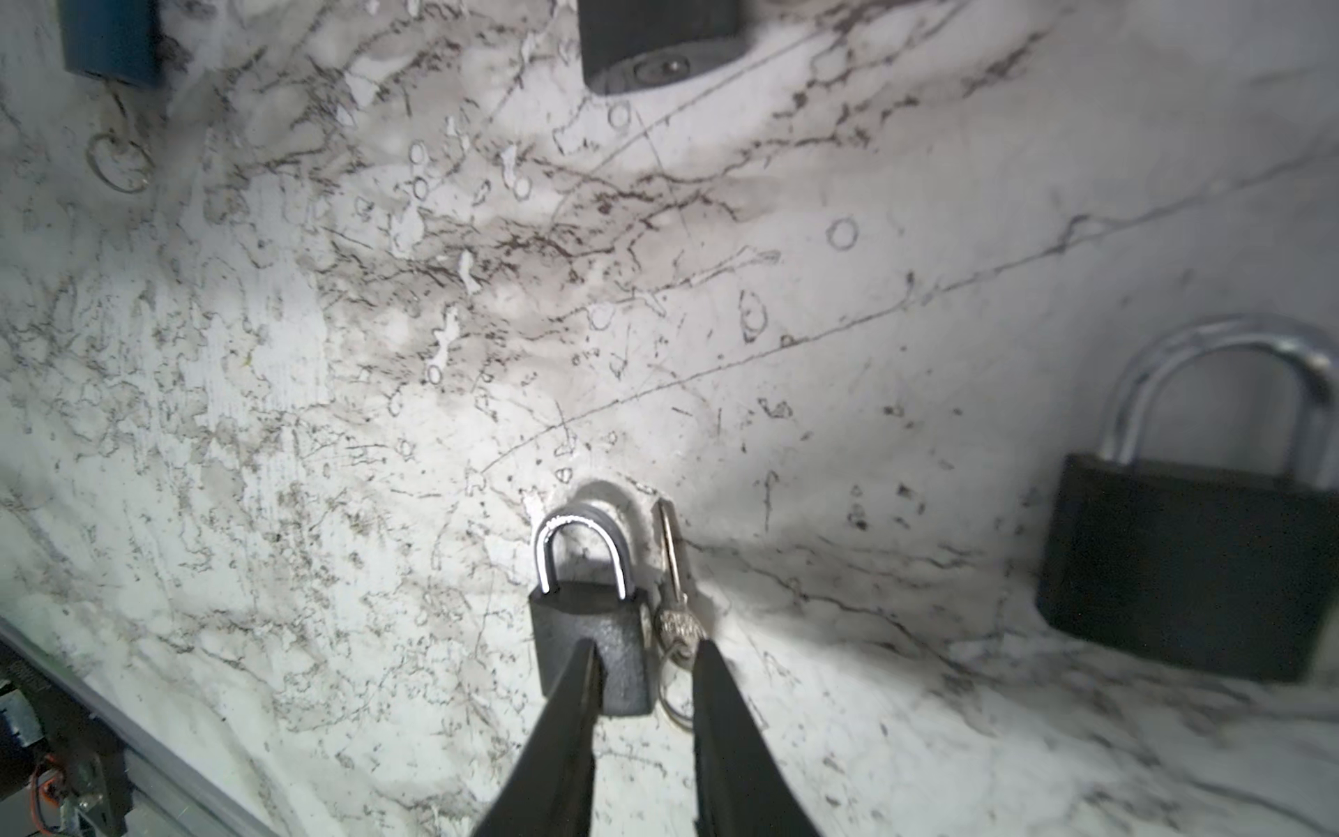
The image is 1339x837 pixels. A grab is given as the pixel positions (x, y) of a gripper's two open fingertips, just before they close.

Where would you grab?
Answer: [[587, 720], [608, 451]]

